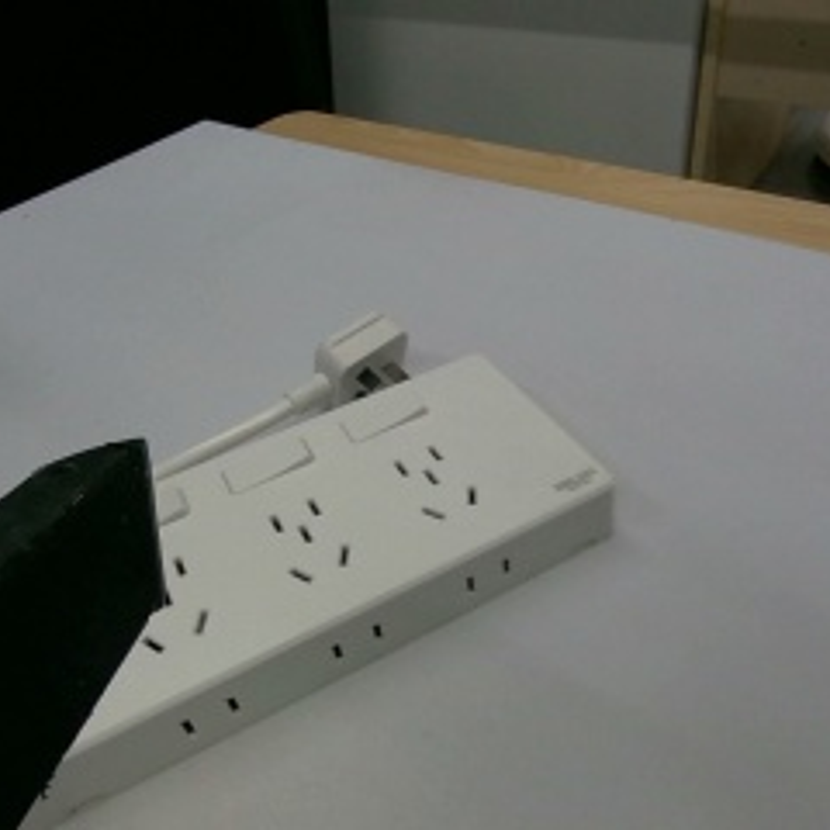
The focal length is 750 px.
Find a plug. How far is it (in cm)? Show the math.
Pixel: (357, 357)
Edge pixels: (322, 373), (405, 340)
Size in pixels = √((405 − 322)² + (373 − 340)²) = 89 px
Physical size ≈ 3.6 cm
Distance = focal length × physical size ÷ size in pixels = 750 × 3.6 ÷ 89 = 30.3 cm
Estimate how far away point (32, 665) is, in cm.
6.8
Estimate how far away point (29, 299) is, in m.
0.415
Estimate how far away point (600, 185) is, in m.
0.489
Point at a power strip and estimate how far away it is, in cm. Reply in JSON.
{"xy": [371, 520], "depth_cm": 23.1}
